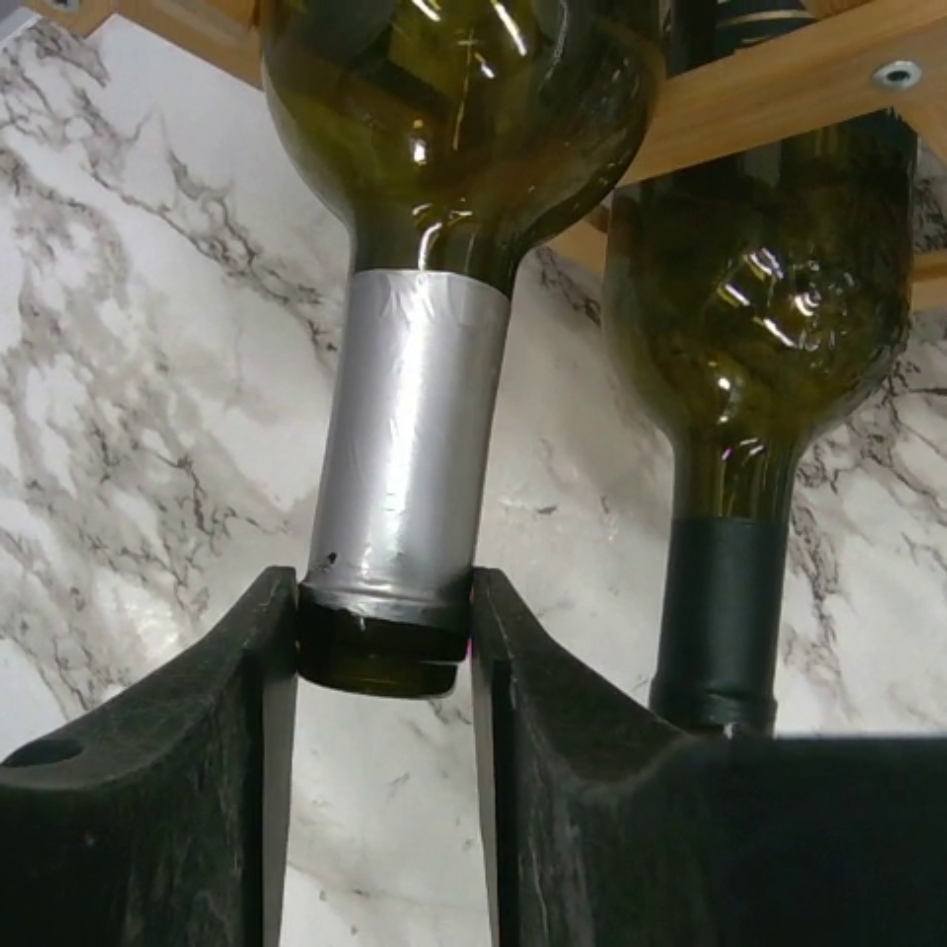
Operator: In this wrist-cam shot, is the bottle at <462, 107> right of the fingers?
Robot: yes
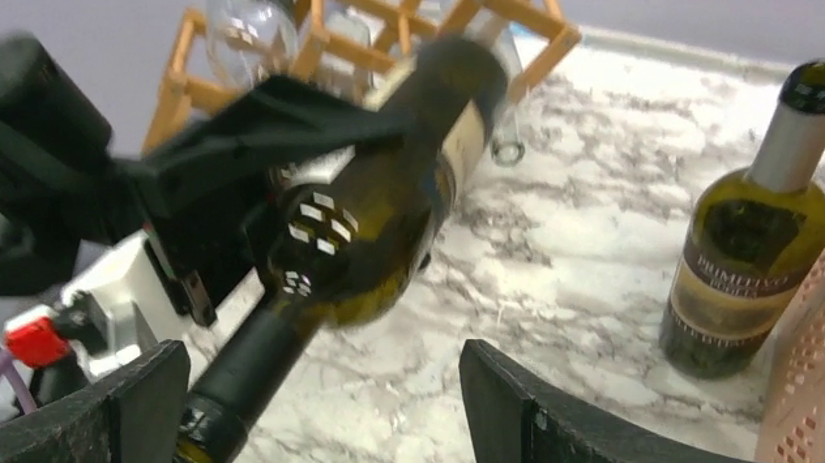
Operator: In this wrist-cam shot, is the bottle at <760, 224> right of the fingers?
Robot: yes
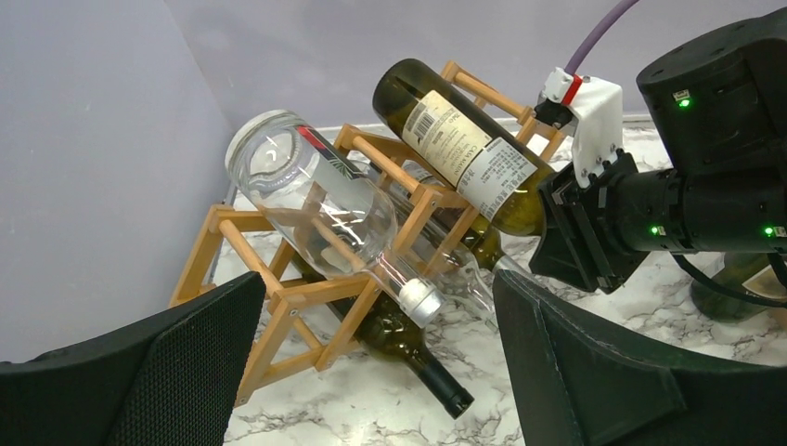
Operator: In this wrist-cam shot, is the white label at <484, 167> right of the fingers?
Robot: yes
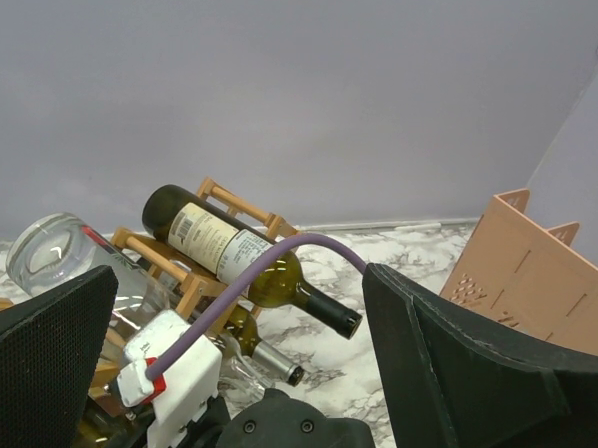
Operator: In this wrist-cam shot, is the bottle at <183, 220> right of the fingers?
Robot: no
